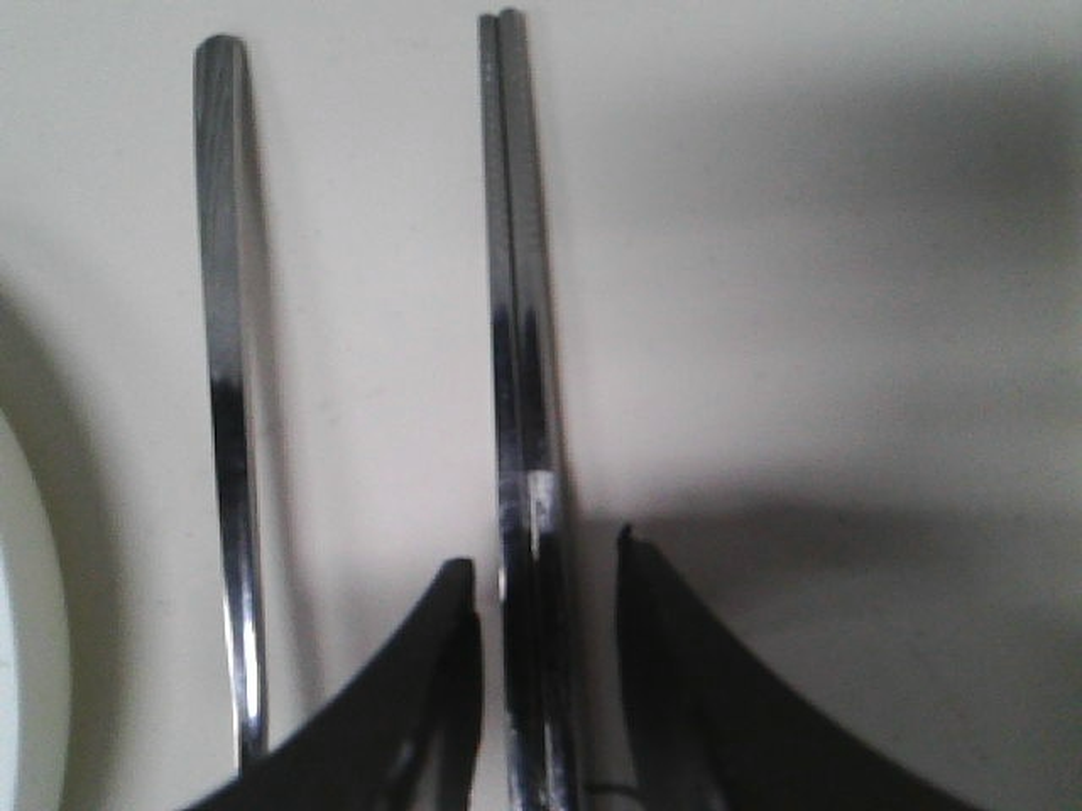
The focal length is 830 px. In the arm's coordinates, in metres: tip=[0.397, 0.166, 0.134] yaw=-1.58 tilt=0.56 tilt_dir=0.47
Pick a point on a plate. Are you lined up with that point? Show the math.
Plate: pixel (36, 676)
Spot straight below the gripper: (577, 604)
Offset right in the image: about -0.090 m
Offset up in the image: about -0.011 m
Image right, in the arm's axes = (cos(yaw), sin(yaw)) = (cos(-1.58), sin(-1.58)) = (-0.009, -1.000)
Image up, in the arm's axes = (-sin(yaw), cos(yaw)) = (1.000, -0.009)
Move = offset right * image right + offset up * image up = -0.090 * (-0.009, -1.000) + (-0.011) * (1.000, -0.009) = (-0.010, 0.090) m
New position = tip + move = (0.397, 0.166) + (-0.010, 0.090) = (0.387, 0.256) m
Distance to move = sqrt((-0.010)^2 + 0.090^2) = 0.091 m
Lined up (within 0.02 m)? 0.091 >= 0.02, so no
